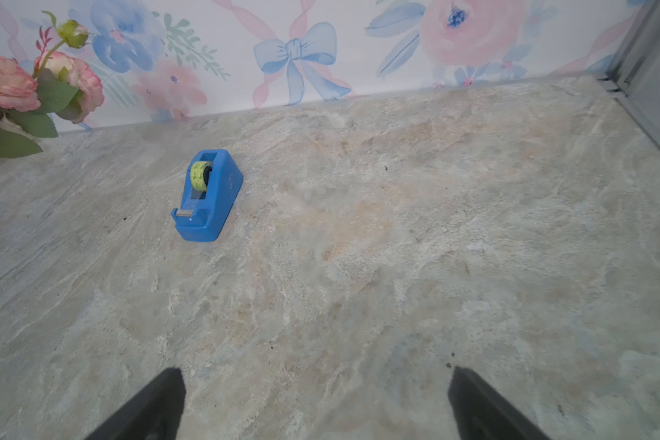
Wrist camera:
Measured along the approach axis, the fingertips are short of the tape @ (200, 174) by 0.29 meters.
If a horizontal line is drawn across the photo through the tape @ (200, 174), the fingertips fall below it.
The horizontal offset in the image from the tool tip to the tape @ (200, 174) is 0.16 meters to the left.
